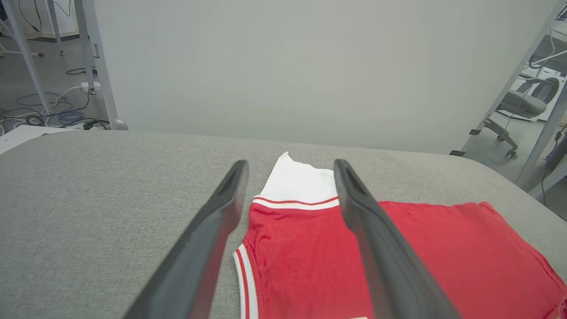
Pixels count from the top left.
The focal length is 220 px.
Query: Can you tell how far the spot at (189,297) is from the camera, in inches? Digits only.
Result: 2.1
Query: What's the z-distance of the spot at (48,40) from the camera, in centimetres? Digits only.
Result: 201.1
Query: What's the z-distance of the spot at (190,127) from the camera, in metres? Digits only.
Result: 0.677
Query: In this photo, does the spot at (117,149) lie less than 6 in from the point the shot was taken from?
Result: No.
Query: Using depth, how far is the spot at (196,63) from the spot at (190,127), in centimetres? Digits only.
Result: 20.2
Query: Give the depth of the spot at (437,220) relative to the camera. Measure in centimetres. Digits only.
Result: 32.3
